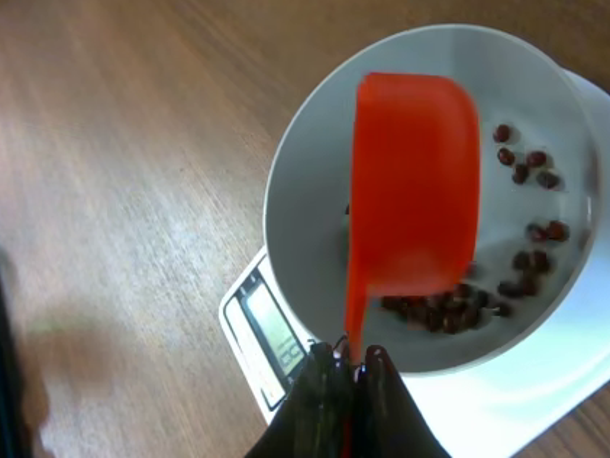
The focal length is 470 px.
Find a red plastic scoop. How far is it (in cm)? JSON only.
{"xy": [416, 129], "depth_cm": 10.9}
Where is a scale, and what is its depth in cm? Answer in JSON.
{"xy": [497, 400], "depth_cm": 17.4}
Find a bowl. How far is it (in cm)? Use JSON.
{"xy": [516, 83], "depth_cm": 16.8}
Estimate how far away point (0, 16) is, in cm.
64.2
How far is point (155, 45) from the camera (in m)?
0.421
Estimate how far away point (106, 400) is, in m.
0.332
